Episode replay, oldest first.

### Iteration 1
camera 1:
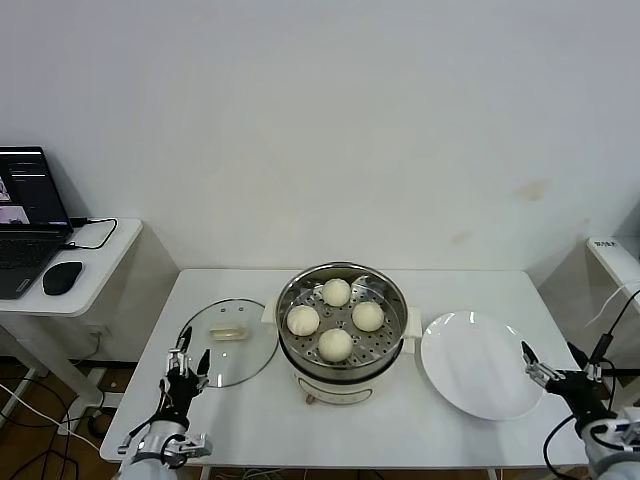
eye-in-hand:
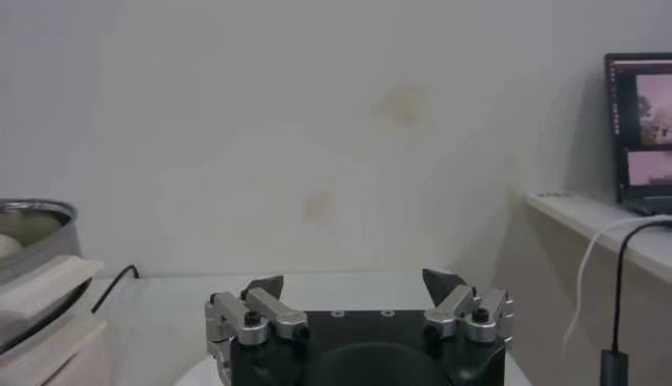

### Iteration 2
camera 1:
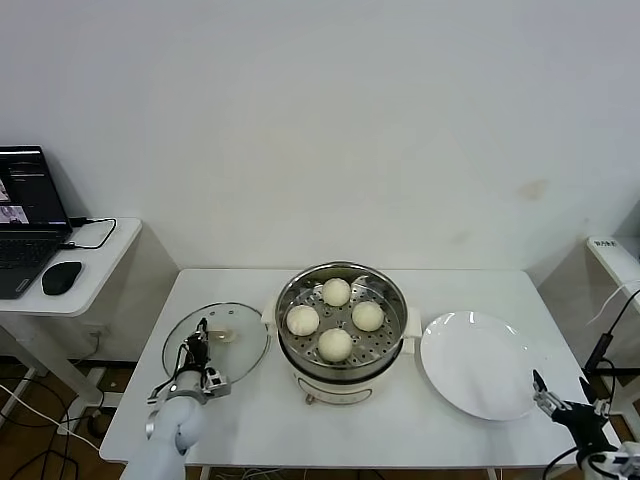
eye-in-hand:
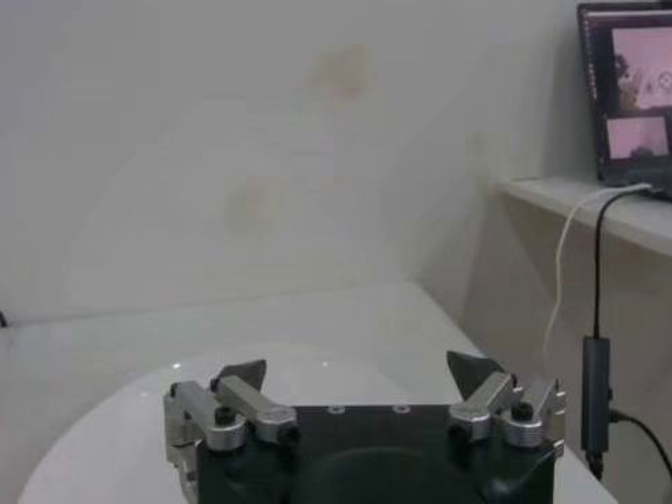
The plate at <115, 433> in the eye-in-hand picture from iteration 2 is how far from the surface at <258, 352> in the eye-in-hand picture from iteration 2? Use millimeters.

About 162 millimetres.

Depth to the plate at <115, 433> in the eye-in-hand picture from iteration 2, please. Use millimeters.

403 millimetres from the camera.

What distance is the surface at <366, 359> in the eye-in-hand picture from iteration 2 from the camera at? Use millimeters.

It's 526 millimetres away.

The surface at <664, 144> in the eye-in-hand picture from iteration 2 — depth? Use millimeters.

About 636 millimetres.

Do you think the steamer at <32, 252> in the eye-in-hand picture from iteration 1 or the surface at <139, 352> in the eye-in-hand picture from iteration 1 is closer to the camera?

That's the steamer at <32, 252> in the eye-in-hand picture from iteration 1.

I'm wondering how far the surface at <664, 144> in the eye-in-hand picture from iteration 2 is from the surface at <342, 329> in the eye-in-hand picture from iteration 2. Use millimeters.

Somewhere around 526 millimetres.

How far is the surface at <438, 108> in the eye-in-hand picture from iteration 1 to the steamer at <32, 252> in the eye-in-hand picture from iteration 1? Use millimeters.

Around 575 millimetres, point to point.

